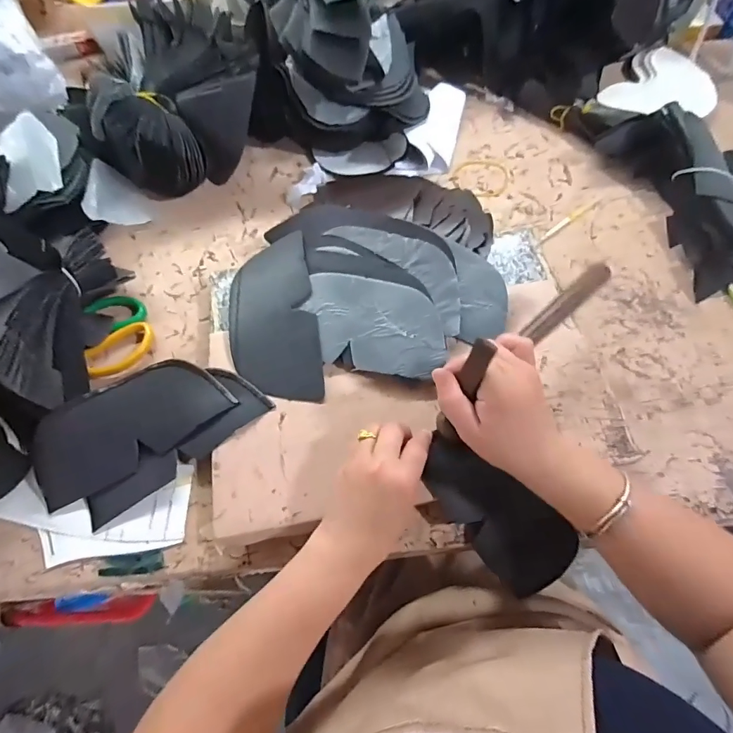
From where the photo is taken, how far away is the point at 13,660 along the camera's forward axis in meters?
0.934

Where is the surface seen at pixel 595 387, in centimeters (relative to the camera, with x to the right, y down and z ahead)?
(23.2, 2.1, 43.1)

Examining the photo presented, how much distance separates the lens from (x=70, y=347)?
425 mm

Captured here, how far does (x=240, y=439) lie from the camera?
0.412 m

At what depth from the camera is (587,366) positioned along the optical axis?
44.2 centimetres

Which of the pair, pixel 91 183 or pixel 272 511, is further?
pixel 91 183

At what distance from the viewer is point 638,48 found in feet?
2.233

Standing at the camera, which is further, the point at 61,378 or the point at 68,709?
the point at 68,709

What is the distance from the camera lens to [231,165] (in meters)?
0.585

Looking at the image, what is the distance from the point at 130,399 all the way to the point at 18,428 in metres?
0.118

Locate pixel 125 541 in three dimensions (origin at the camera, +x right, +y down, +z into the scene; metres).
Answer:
(-0.219, 0.159, 0.387)

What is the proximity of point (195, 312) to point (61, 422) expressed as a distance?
17.6 centimetres

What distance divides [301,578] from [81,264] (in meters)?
0.394

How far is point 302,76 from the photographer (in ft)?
1.824

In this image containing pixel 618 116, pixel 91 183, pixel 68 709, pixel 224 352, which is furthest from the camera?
pixel 68 709

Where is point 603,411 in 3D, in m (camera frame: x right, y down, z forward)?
(0.234, 0.044, 0.421)

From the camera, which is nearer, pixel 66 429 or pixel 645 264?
pixel 66 429

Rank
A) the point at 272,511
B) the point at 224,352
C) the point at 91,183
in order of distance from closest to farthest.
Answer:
the point at 272,511 → the point at 224,352 → the point at 91,183

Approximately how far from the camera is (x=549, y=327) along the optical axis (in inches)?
15.42

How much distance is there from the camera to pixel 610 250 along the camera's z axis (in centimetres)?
53.8

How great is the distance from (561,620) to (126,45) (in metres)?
0.807

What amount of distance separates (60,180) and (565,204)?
2.025ft

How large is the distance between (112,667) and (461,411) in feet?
3.528
